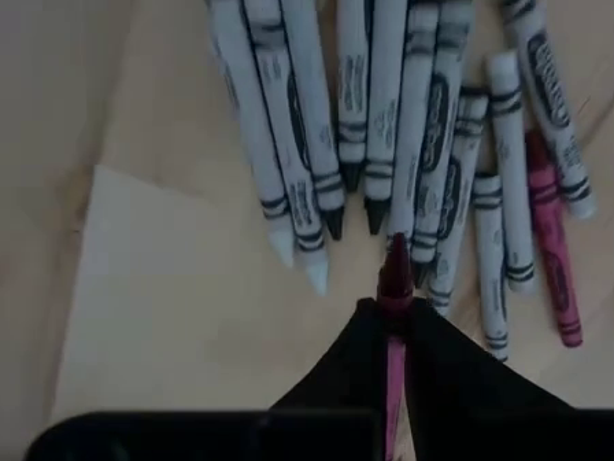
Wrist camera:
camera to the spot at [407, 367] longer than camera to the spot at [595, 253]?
nope

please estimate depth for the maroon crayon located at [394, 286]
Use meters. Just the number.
0.100

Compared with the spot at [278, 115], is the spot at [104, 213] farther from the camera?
yep

